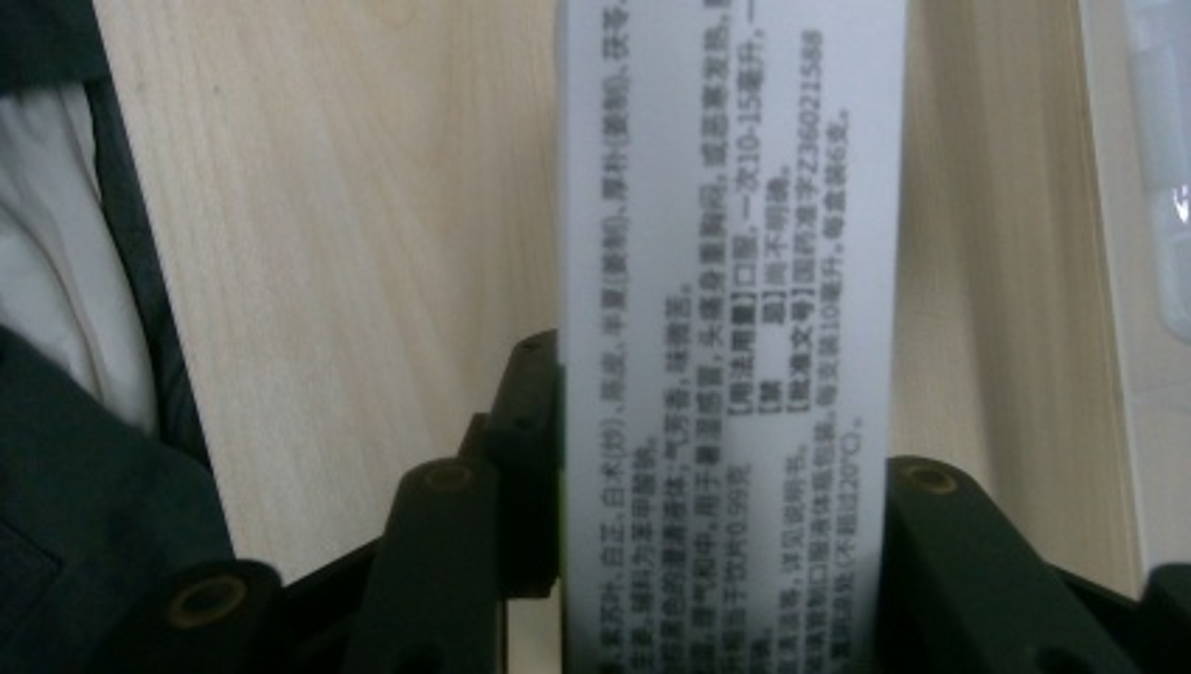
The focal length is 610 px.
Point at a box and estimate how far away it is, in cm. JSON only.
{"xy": [728, 282], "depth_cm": 5.8}
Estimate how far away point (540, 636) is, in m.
0.147
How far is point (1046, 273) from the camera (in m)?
0.148
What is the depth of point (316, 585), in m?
0.068
